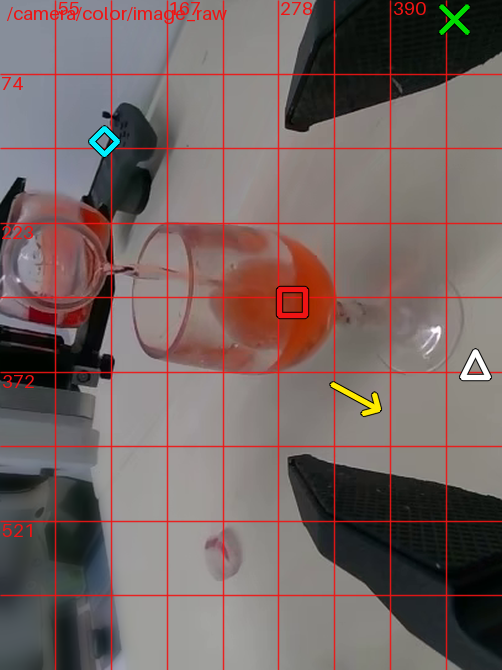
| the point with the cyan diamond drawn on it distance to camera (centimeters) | 70 |
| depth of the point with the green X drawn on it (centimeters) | 7 |
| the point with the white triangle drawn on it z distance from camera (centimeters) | 27 |
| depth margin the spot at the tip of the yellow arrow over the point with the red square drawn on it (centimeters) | 10 |
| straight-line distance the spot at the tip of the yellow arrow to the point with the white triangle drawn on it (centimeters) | 7 |
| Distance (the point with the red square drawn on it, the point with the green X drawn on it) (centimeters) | 15 |
